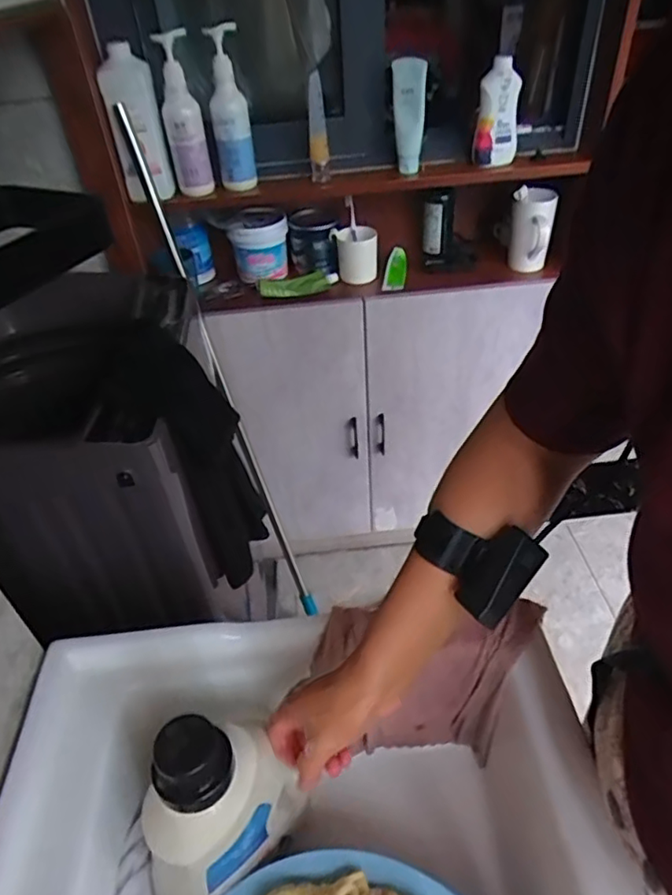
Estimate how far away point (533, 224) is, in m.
1.181
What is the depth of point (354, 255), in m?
1.200
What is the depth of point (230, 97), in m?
0.992
